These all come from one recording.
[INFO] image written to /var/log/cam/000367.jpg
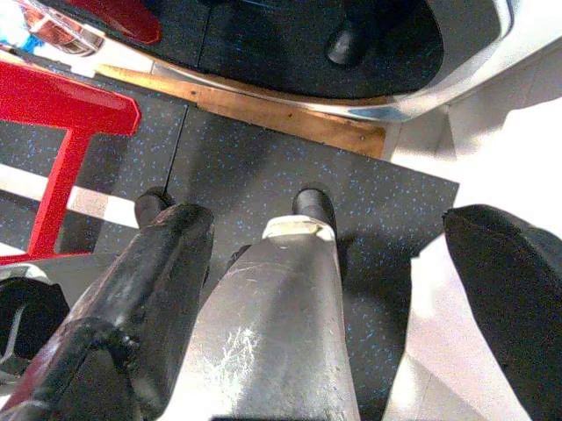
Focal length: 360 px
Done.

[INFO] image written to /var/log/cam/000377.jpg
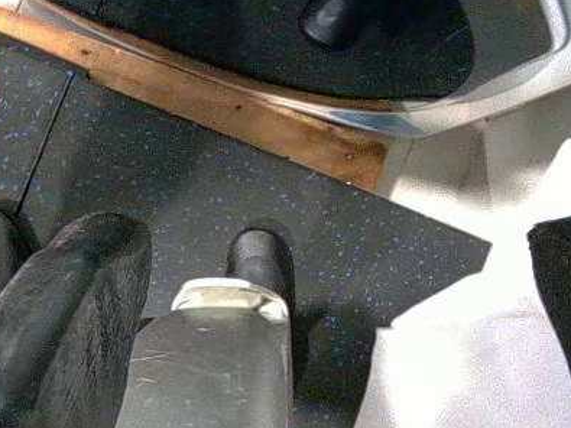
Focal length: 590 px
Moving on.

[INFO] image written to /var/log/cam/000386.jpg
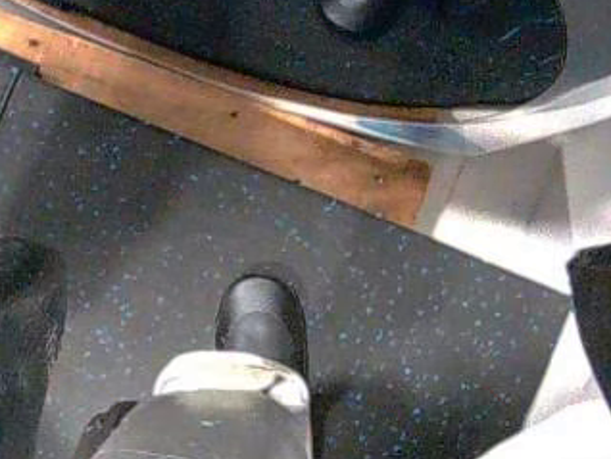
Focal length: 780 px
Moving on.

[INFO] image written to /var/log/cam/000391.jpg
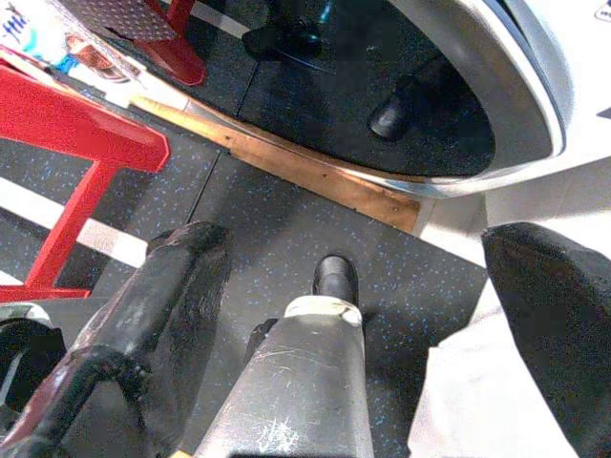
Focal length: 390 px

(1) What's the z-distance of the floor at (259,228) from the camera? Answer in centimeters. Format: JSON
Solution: {"result_cm": 64.0}
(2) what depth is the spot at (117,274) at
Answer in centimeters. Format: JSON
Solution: {"result_cm": 65.1}
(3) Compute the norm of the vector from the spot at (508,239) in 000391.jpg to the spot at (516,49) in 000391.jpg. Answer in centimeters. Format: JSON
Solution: {"result_cm": 11.0}
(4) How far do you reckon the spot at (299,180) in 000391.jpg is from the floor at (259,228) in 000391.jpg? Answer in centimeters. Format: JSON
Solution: {"result_cm": 12.1}
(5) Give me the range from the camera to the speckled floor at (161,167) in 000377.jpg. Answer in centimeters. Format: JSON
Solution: {"result_cm": 62.1}
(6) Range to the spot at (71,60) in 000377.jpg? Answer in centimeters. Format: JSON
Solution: {"result_cm": 66.7}
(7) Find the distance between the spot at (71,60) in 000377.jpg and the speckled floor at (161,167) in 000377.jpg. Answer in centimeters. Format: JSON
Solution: {"result_cm": 17.8}
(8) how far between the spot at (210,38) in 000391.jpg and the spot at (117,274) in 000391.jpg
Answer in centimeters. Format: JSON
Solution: {"result_cm": 41.7}
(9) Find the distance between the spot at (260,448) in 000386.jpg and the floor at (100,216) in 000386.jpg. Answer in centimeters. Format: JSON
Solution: {"result_cm": 43.5}
